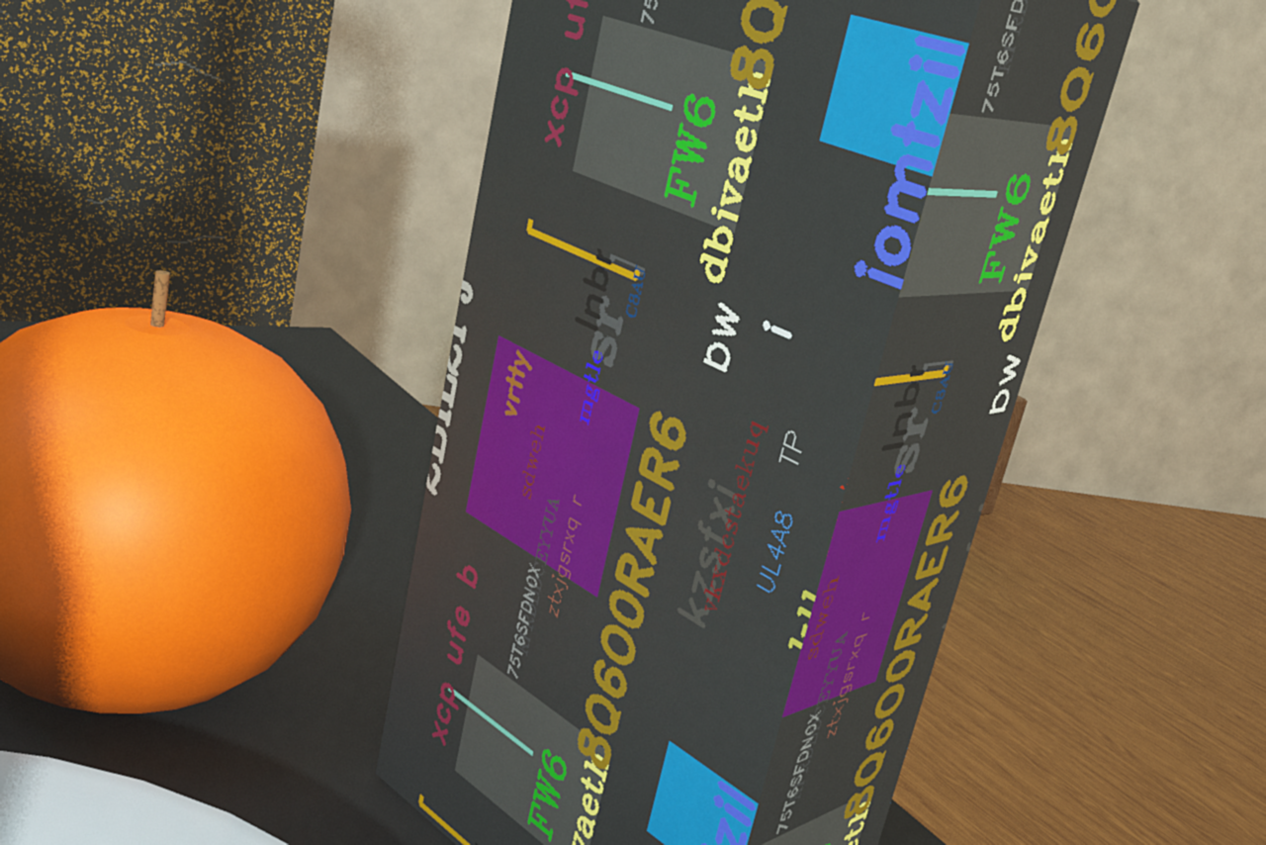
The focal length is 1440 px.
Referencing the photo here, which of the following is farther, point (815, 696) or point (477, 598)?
point (477, 598)

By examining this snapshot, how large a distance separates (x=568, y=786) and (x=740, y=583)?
5.4cm

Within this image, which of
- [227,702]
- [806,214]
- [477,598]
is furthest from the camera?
[227,702]

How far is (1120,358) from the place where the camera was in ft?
9.57

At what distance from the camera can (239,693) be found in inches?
11.61

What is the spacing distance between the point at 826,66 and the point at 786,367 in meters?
0.04

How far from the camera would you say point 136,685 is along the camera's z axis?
0.26m

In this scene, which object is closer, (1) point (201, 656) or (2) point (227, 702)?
(1) point (201, 656)

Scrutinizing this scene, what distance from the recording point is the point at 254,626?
0.26 meters

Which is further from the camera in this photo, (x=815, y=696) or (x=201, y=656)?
(x=201, y=656)

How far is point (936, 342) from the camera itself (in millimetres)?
197

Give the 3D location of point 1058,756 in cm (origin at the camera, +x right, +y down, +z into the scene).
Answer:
(56.4, 44.2, 191.2)

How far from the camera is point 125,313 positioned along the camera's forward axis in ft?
0.90

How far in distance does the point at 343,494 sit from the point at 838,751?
0.11 meters

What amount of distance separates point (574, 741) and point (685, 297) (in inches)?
3.04

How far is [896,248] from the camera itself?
186 mm

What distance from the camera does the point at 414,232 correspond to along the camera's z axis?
2565 millimetres

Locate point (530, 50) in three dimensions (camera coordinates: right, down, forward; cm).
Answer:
(-1.6, -5.9, 22.9)

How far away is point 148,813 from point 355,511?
0.561 ft

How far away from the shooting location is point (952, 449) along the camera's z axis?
21.2 centimetres

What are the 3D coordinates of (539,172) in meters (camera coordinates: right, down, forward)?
(-0.015, -0.040, 0.230)

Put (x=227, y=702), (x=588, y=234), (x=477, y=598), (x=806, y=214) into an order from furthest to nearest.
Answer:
(x=227, y=702), (x=477, y=598), (x=588, y=234), (x=806, y=214)

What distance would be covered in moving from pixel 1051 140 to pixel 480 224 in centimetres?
9.4
